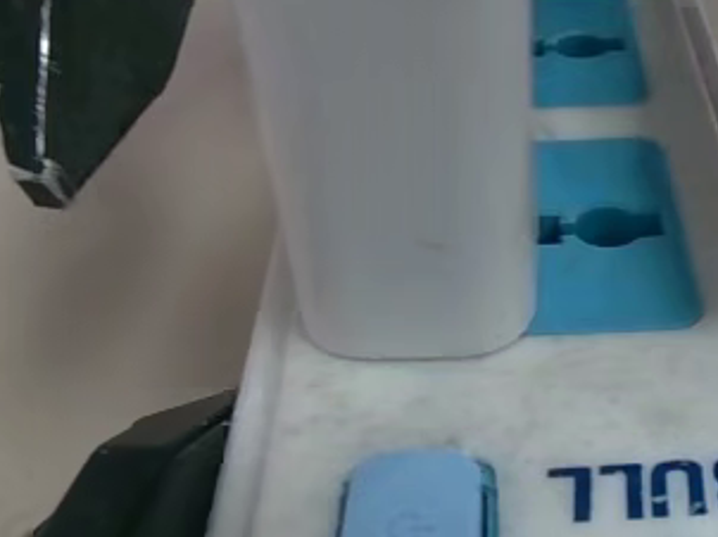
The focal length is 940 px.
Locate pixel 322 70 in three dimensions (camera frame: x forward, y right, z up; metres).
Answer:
(0.071, -0.002, 0.014)

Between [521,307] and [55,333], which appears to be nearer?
[521,307]

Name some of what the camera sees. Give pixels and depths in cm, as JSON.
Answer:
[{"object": "white charger", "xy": [374, 65], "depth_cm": 7.0}, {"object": "power strip", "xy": [681, 495], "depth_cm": 7.2}]

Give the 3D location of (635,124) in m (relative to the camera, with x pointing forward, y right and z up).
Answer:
(0.110, 0.033, 0.017)

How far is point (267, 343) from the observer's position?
0.304ft

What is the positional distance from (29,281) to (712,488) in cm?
12.2

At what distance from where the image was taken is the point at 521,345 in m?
0.087

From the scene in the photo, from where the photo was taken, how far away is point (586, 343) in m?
0.086

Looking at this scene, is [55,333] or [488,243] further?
[55,333]

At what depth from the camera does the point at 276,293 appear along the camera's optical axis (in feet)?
0.320

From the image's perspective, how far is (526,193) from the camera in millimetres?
79

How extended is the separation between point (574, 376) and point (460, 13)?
0.113ft

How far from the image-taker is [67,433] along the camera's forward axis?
5.37 inches

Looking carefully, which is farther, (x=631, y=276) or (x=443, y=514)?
(x=631, y=276)

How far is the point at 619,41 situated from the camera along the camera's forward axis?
0.124 m

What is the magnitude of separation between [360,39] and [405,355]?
31 millimetres

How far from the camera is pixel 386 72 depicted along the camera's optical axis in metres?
0.070
